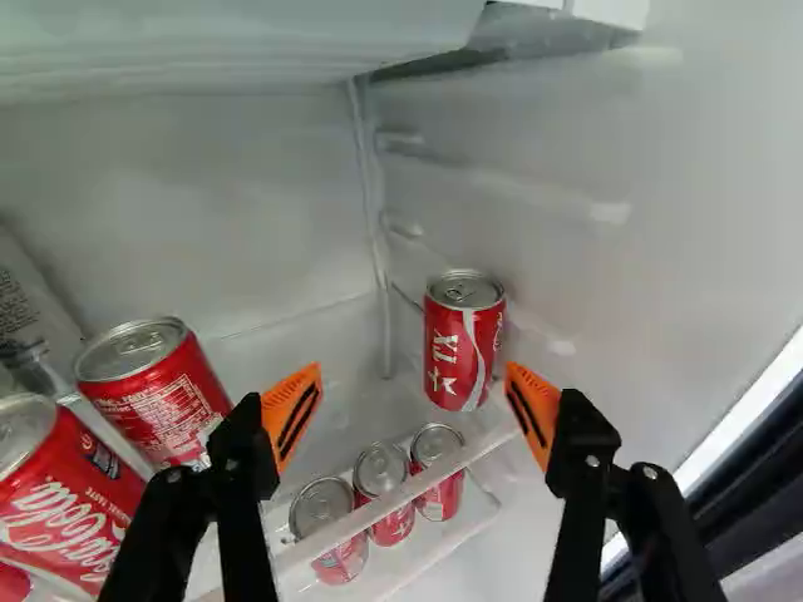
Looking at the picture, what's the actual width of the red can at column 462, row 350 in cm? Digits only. 5.5
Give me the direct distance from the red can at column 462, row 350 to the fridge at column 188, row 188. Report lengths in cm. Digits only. 29.2
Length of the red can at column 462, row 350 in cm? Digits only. 10.9
